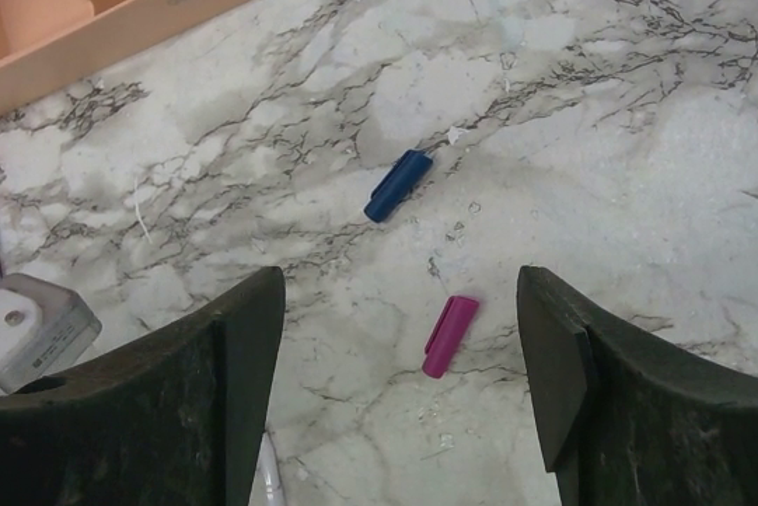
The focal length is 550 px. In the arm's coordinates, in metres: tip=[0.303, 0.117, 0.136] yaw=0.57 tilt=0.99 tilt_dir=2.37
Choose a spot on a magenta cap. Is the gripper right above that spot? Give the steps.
Magenta cap: at (458, 313)
Spot straight below the gripper: (488, 265)
Offset right in the image ≈ -0.013 m
Offset up in the image ≈ -0.022 m
Image right, in the arm's axes = (cos(yaw), sin(yaw)) = (cos(0.57), sin(0.57)) = (0.842, 0.540)
Image up, in the arm's axes = (-sin(yaw), cos(yaw)) = (-0.540, 0.842)
Move = offset right * image right + offset up * image up = -0.013 * (0.842, 0.540) + (-0.022) * (-0.540, 0.842) = (0.001, -0.026) m
Target = tip + move = (0.303, 0.117) + (0.001, -0.026) = (0.304, 0.091) m
Distance to move = sqrt(0.001^2 + (-0.026)^2) = 0.026 m
Lined up (within 0.02 m)? 0.026 >= 0.02, so no
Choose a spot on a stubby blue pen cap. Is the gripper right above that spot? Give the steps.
Stubby blue pen cap: at (415, 164)
Spot straight below the gripper: (488, 265)
Offset right in the image ≈ -0.032 m
Offset up in the image ≈ 0.048 m
Image right, in the arm's axes = (cos(yaw), sin(yaw)) = (cos(0.57), sin(0.57)) = (0.842, 0.540)
Image up, in the arm's axes = (-sin(yaw), cos(yaw)) = (-0.540, 0.842)
Move = offset right * image right + offset up * image up = -0.032 * (0.842, 0.540) + 0.048 * (-0.540, 0.842) = (-0.053, 0.023) m
Target = tip + move = (0.303, 0.117) + (-0.053, 0.023) = (0.250, 0.140) m
Distance to move = sqrt((-0.053)^2 + 0.023^2) = 0.058 m
Lined up (within 0.02 m)? 0.058 >= 0.02, so no
